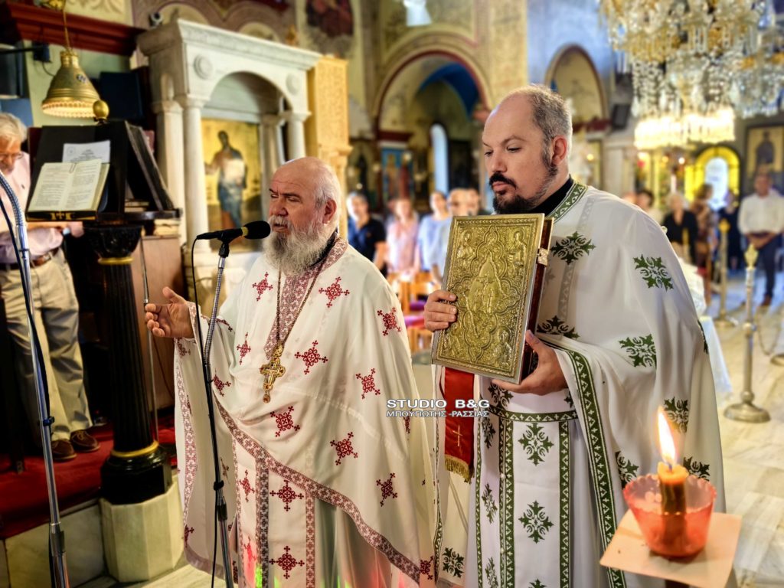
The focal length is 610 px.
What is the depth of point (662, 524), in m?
0.507
